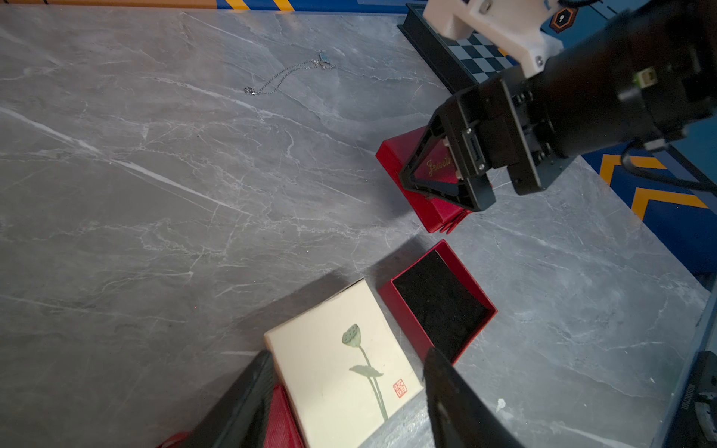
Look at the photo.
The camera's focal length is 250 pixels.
[INFO] fingertips → the cream booklet: 9.8 cm
[INFO] the small red box at pixel <414, 330> approach depth from the gripper tips: 9.8 cm
[INFO] lateral correction for the small red box at pixel <414, 330>: Right
